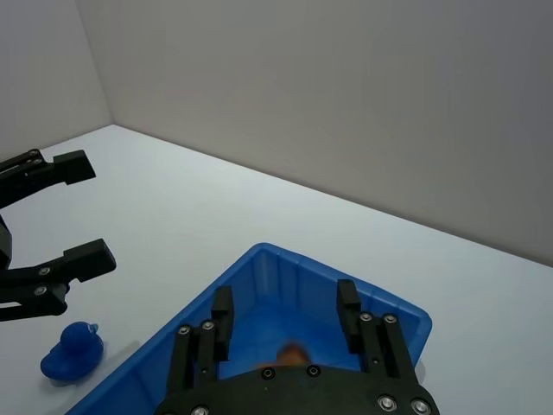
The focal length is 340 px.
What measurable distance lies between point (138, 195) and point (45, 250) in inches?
6.27

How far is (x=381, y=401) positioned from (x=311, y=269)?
21.3 cm

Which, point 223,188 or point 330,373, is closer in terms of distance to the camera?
point 330,373

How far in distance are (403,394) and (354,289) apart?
0.174 ft

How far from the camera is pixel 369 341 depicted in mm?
140

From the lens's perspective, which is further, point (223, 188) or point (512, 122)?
point (223, 188)

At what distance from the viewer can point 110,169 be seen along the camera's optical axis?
659mm

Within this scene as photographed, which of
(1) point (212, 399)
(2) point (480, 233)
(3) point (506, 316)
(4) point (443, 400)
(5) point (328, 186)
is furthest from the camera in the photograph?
(5) point (328, 186)

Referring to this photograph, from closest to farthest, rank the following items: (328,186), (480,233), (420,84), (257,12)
1. (420,84)
2. (480,233)
3. (257,12)
4. (328,186)

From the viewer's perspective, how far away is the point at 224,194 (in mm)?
566

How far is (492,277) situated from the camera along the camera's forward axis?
1.289ft

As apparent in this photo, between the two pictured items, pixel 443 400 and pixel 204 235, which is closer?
pixel 443 400

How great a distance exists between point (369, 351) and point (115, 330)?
0.318 metres

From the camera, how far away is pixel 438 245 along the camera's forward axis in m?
0.440

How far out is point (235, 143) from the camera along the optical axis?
649 millimetres

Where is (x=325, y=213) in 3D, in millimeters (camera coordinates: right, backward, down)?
(75, -509, 9)

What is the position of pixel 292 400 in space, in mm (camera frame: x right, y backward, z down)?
(6, -109, 62)

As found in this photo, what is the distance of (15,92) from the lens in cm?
68.5

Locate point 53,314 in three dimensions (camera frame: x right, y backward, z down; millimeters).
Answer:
(-105, -160, 51)

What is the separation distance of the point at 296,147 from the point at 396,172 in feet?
0.548

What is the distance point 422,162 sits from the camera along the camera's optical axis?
0.445m

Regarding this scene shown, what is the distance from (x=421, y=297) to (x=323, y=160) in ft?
0.839

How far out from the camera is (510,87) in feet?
1.143
